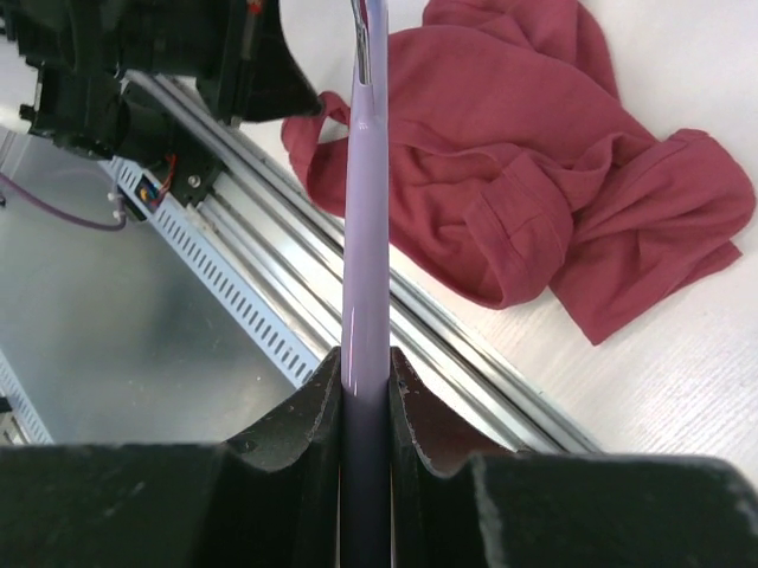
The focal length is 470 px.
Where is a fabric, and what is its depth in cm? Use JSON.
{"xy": [533, 186], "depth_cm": 29.8}
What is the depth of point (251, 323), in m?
0.48
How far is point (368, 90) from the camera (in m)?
0.13
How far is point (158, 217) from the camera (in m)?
0.55
